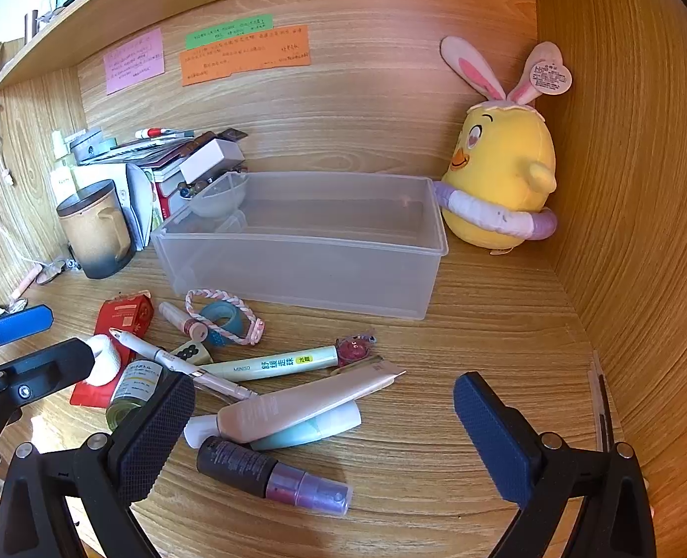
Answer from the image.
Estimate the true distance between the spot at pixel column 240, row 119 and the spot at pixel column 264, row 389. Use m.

Best guess: 0.392 meters.

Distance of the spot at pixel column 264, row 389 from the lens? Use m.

Around 0.206 meters.

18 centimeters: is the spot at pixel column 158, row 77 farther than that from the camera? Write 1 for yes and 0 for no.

1

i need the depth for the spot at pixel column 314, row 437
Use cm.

Maybe 16.8 centimeters.

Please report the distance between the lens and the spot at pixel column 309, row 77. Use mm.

Close to 358 millimeters.

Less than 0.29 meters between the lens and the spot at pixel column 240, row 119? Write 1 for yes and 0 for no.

0

